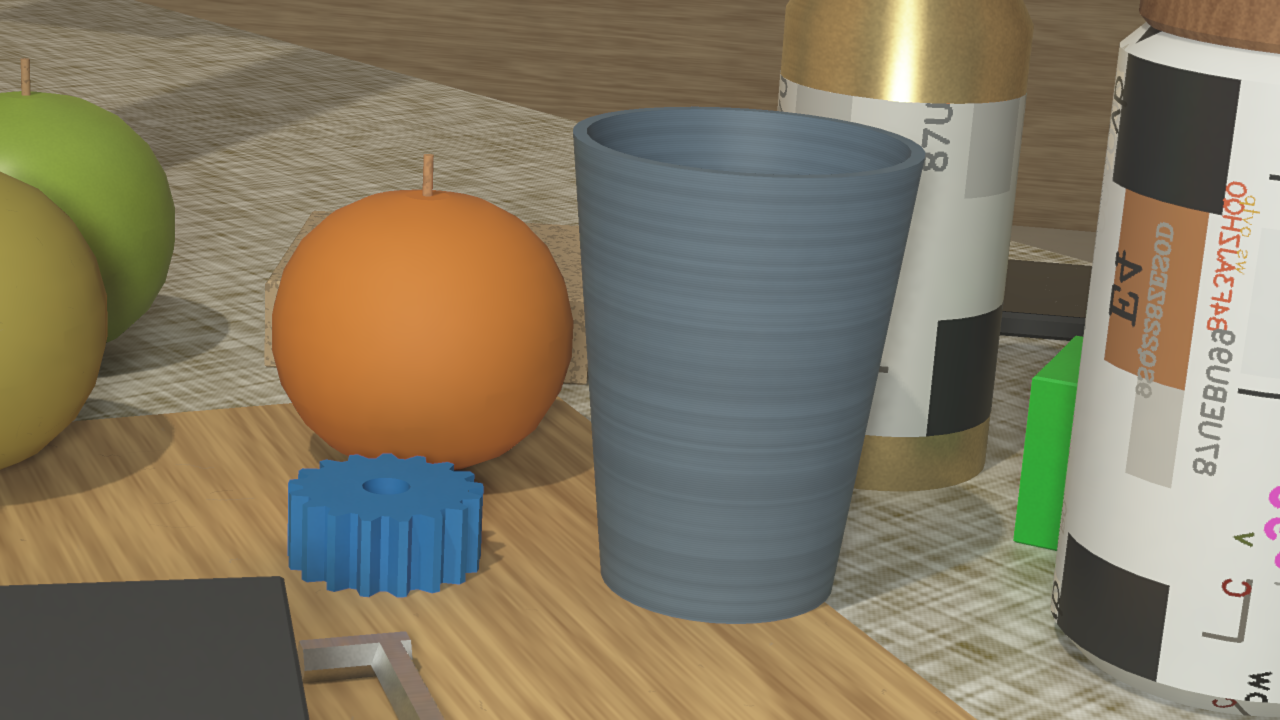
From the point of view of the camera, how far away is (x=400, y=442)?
51.4cm

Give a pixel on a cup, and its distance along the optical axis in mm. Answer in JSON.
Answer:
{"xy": [734, 345], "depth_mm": 436}

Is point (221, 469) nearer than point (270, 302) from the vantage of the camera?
Yes

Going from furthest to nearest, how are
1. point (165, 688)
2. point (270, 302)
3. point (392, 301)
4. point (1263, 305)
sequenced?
point (270, 302)
point (392, 301)
point (1263, 305)
point (165, 688)

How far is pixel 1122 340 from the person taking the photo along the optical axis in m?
0.43

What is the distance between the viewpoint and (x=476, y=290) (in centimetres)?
50.7

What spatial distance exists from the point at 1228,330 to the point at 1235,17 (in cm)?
6.0

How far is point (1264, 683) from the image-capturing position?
431 mm

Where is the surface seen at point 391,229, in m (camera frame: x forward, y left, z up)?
(0.512, 0.060, 0.031)

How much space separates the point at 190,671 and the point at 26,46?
2.923 feet

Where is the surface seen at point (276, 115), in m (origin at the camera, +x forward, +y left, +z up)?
(0.993, 0.169, 0.114)

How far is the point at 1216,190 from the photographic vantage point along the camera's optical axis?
0.41 meters

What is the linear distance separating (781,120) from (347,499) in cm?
13.1

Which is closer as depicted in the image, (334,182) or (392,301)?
(392,301)

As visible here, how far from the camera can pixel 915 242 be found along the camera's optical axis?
21.10 inches

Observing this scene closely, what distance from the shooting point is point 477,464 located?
549mm

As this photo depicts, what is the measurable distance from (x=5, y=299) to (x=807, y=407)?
184mm

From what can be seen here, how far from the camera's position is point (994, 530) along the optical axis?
53.3cm
